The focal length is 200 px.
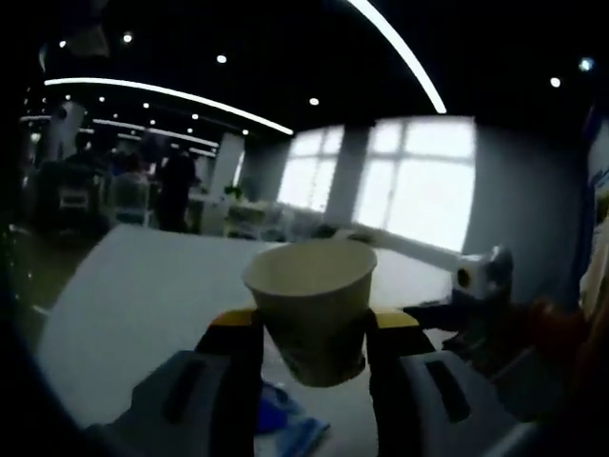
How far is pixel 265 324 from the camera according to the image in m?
0.090

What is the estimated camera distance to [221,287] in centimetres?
52.6

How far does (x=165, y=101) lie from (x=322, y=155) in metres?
4.072

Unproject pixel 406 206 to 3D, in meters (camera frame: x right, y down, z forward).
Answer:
(1.244, -0.223, 2.470)

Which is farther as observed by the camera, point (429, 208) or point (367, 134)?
point (367, 134)

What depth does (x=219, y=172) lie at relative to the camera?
505.9 cm

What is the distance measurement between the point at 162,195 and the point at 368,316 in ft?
9.058

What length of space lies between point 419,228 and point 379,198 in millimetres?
757

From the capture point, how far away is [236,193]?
3.285 metres

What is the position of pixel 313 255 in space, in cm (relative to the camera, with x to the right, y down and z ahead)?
(0.0, 1.7, 10.3)

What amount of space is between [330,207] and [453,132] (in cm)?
234.6

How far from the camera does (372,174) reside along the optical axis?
115.33 inches

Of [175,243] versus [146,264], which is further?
[175,243]

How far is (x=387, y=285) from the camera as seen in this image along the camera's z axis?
35.77 inches

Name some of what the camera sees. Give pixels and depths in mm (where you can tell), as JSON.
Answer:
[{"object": "white paper cup", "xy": [314, 307], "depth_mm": 73}, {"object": "blue plastic packet", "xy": [285, 425]}]

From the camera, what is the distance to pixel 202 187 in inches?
192.70

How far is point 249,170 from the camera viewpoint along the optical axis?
590.6cm

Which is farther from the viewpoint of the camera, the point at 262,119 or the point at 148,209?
the point at 262,119
